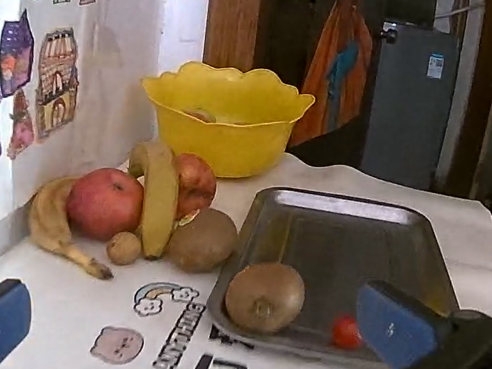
Moving the steel tray at <341, 243> toward the small kiwi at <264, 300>: is that a move to the left or to the right in this view? Left.
Would you say the small kiwi is wider than 0.04 metres? Yes.
Which way along the image's horizontal axis does the steel tray at <341, 243> need to go to meet the yellow bowl at <257, 110>? Reply with left or right. Left.
Does the yellow bowl at <257, 110> need to move down or up in the image so that it reaches the steel tray at <341, 243>? Down.
Destination is the steel tray at <341, 243>. Moving the small kiwi there: closer to the camera or farther from the camera? Farther.
